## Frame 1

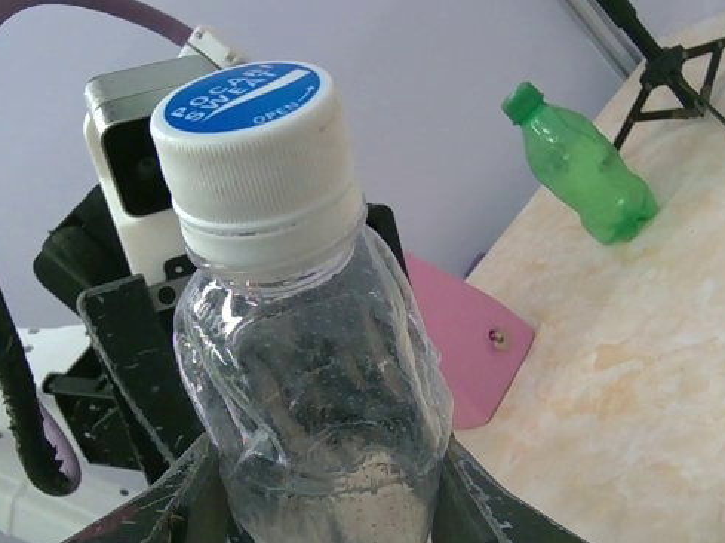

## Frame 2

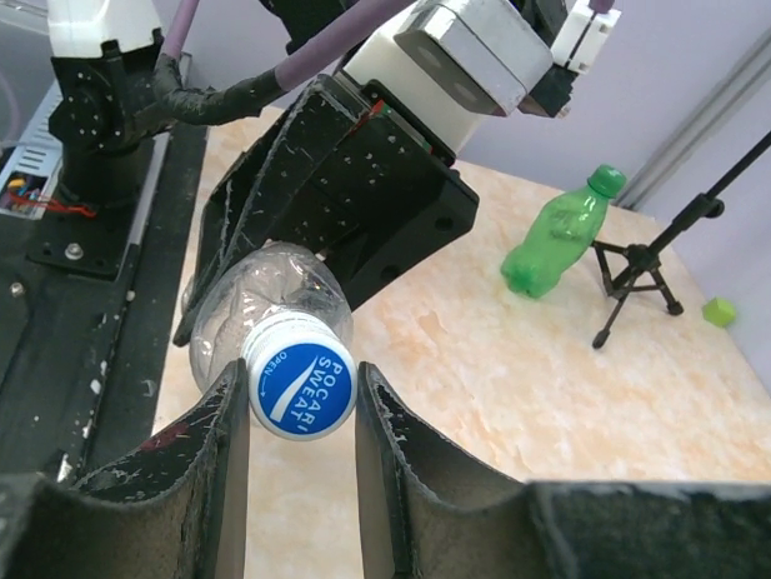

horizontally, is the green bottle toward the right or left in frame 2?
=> right
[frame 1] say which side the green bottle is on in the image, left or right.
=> right
